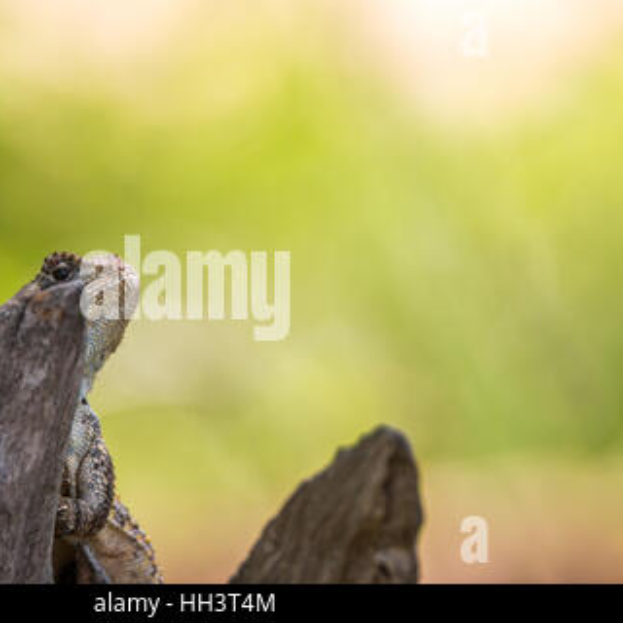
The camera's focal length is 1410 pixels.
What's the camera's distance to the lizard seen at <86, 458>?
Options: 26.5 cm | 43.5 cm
43.5 cm
